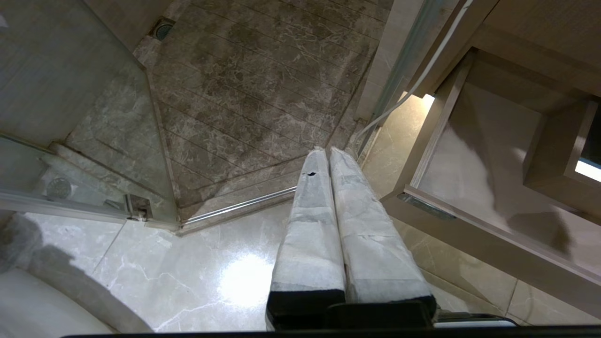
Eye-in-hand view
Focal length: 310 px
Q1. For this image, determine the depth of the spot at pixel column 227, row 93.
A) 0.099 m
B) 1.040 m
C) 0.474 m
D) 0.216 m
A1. B

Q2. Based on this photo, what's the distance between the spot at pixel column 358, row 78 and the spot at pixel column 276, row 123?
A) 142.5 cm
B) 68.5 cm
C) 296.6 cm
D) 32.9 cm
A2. D

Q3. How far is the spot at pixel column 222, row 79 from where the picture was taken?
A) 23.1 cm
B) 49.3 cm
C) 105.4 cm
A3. C

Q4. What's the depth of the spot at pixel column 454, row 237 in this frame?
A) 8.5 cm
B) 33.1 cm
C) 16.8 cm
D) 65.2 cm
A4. D

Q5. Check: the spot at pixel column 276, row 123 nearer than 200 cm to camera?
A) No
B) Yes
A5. B

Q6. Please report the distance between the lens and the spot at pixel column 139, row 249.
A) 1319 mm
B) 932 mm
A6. B

